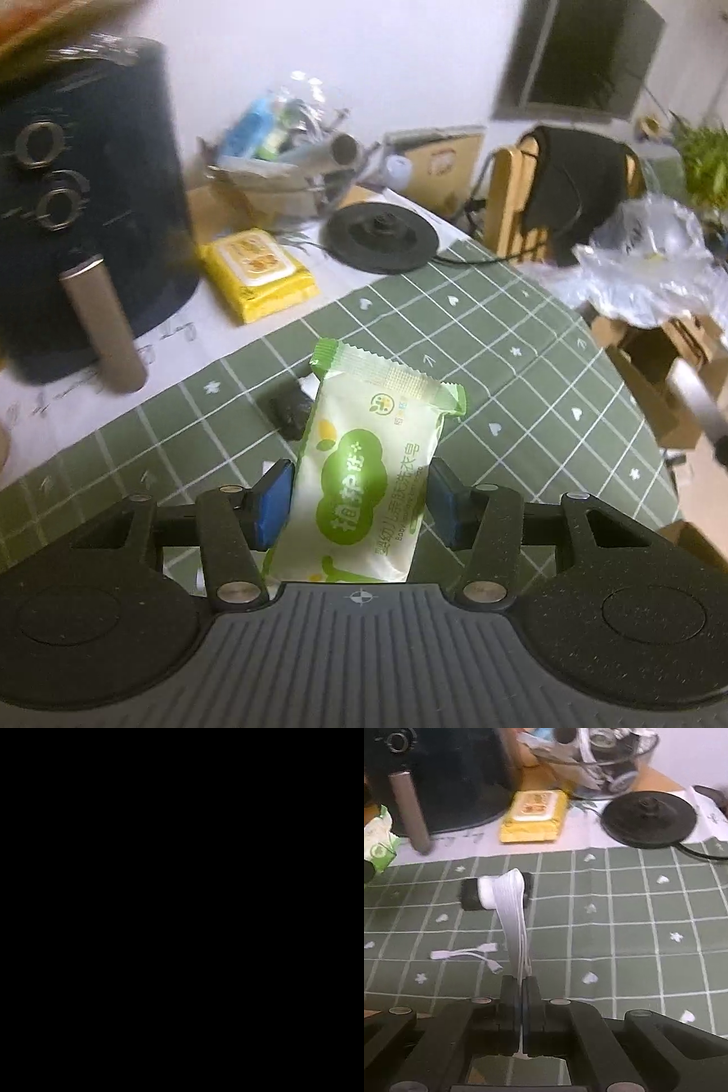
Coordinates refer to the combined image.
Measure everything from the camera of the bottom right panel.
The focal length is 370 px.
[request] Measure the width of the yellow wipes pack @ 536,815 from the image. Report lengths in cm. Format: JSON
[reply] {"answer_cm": 9.4}
